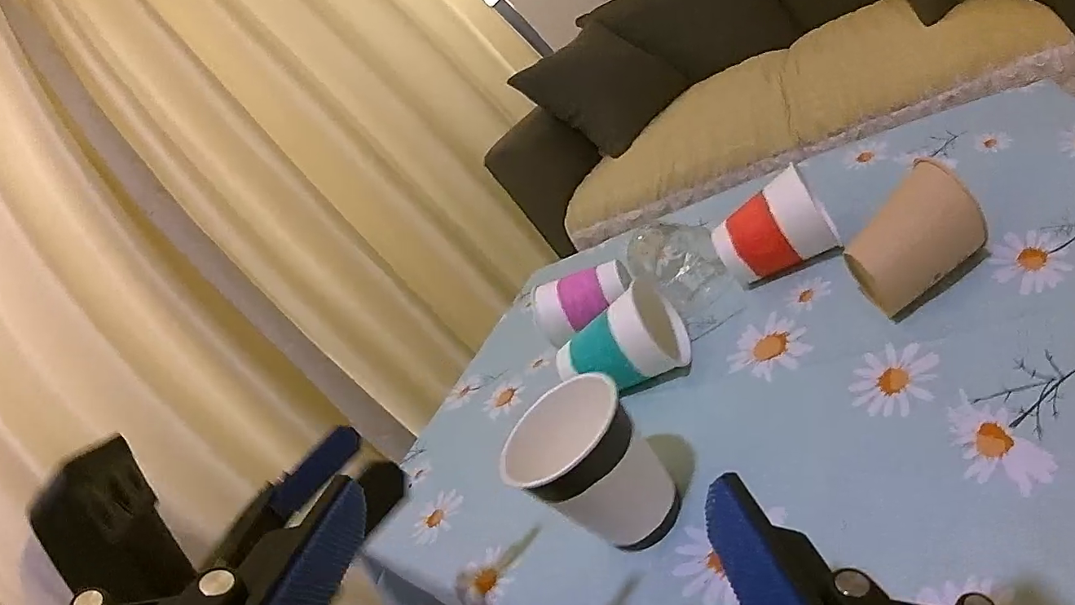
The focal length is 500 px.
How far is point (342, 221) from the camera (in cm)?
102.3
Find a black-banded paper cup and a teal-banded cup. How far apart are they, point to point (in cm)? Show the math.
Black-banded paper cup: at (575, 452), depth: about 24.8 cm
Teal-banded cup: at (634, 342), depth: about 34.7 cm
Gap in the image plane: about 7.6 cm
Depth gap = 34.7 - 24.8 = 9.9 cm
Distance = sqrt(gap in the image plane^2 + depth gap^2) = sqrt(7.6^2 + 9.9^2) = 12.5 cm
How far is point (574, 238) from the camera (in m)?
1.09
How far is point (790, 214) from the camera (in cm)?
31.5
